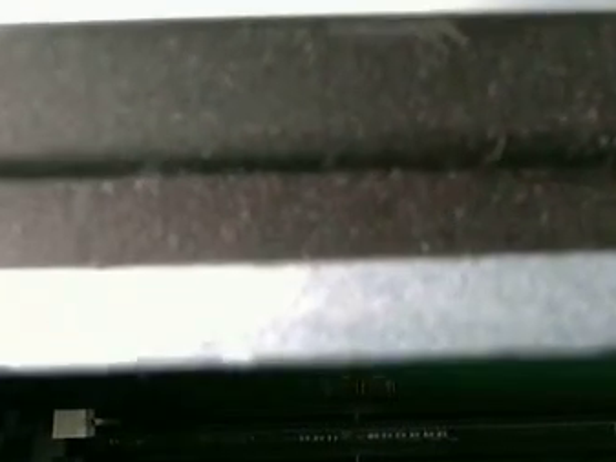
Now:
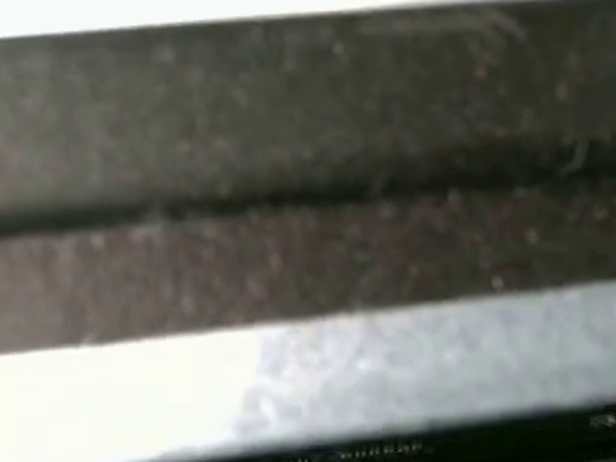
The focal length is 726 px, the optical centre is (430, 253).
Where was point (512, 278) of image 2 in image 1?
[437, 244]
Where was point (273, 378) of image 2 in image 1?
[234, 309]
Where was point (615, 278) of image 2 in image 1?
[525, 253]
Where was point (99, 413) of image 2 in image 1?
[94, 321]
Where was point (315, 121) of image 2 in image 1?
[284, 103]
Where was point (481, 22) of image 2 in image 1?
[431, 30]
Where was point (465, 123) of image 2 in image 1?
[407, 113]
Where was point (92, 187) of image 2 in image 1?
[104, 143]
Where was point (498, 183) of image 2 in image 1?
[433, 165]
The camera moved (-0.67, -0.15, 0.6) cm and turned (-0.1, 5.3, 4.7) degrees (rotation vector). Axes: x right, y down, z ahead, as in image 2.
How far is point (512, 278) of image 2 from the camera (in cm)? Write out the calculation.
Match in image 1: (437, 244)
Lens distortion: small
Without the rotation = (437, 244) rotated by (0.1, -5.3, -4.7) degrees = (369, 245)
Parallax in x = 369 - 512 = -143 px
Pixels from centre = 369 - 430 = -61 px
Depth = (focal length × move right - pixels from centre × move ahead) / parallax = (726 × (-0.67) - (-61) × 0.6) / (-143) = (-486.42 - (-36.6)) / (-143) = -449.82 / (-143) = 3.1 cm
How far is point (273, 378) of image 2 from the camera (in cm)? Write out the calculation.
Match in image 1: (234, 309)
Lens distortion: small
Without the rotation = (234, 309) rotated by (0.1, -5.3, -4.7) degrees = (165, 329)
Parallax in x = 165 - 273 = -108 px
Pixels from centre = 165 - 430 = -265 px
Depth = (focal length × move right - pixels from centre × move ahead) / parallax = (726 × (-0.67) - (-265) × 0.6) / (-108) = (-486.42 - (-159)) / (-108) = -327.42 / (-108) = 3.0 cm
